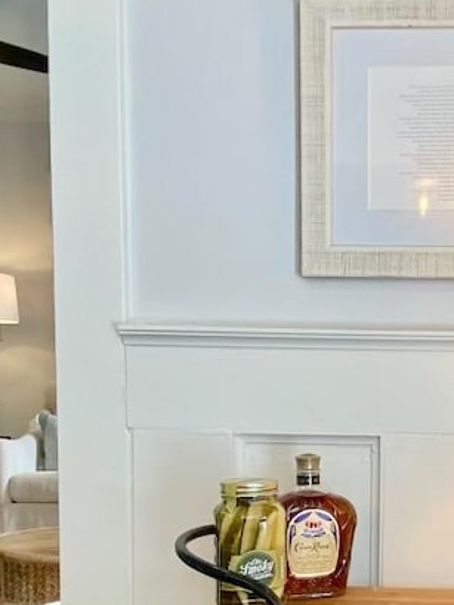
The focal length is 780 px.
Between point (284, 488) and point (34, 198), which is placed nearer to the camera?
point (284, 488)

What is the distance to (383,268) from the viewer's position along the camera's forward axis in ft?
3.99

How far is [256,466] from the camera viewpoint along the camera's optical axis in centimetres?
122

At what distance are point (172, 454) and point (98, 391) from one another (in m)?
0.15

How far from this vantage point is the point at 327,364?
3.97 feet

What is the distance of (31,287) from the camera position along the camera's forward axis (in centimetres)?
470

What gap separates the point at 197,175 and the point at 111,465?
0.47 meters

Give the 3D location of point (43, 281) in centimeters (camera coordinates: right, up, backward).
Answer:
(-109, 11, -469)

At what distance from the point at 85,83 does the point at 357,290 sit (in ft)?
1.72

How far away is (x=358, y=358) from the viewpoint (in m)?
1.21

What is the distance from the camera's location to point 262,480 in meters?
1.06

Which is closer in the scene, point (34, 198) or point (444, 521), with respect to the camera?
point (444, 521)

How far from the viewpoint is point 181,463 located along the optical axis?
121 centimetres

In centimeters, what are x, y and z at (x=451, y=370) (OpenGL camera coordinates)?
(34, -11, -120)

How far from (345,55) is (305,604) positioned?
31.9 inches

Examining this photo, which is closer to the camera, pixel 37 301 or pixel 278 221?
pixel 278 221

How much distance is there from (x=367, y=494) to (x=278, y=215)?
18.0 inches

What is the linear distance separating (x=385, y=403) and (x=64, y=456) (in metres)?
0.51

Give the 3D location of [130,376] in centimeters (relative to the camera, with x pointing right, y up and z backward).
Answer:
(-15, -12, -123)

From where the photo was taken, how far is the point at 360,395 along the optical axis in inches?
47.5

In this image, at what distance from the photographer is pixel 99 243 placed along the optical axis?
1.24 m
